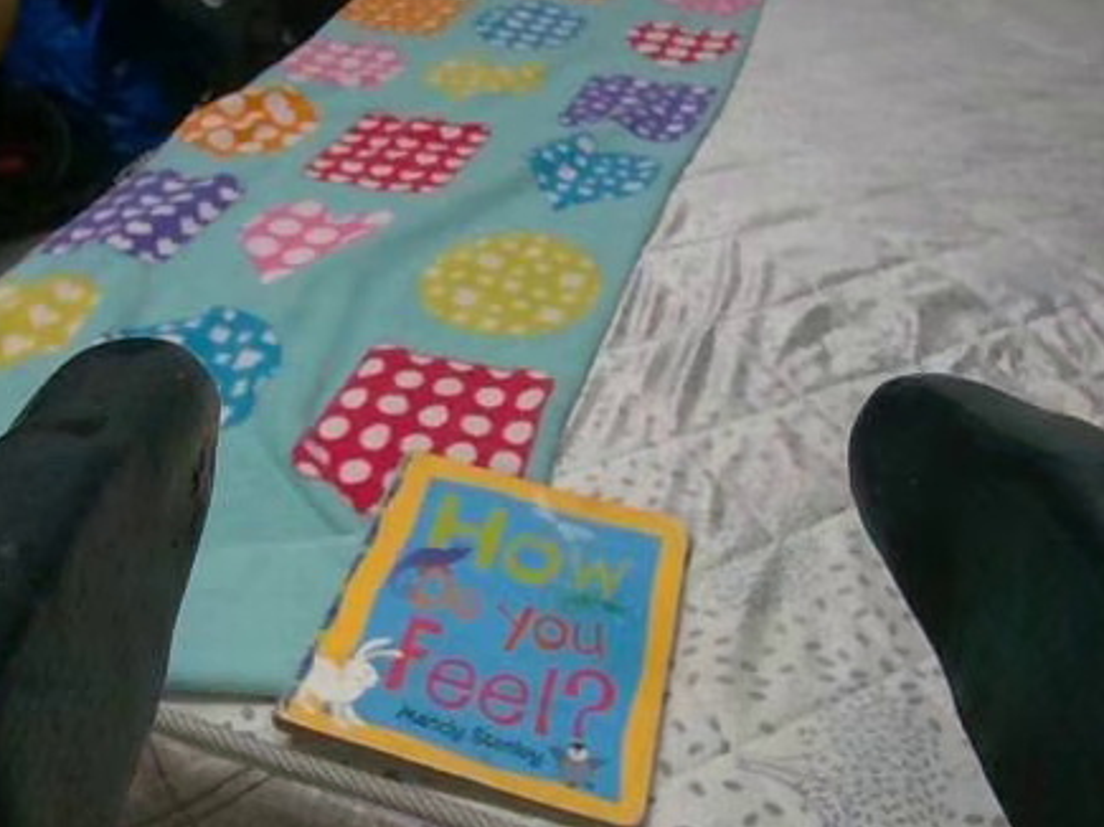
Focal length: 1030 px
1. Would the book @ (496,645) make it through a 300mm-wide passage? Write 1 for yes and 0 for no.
1
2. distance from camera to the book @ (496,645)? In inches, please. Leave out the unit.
20.7
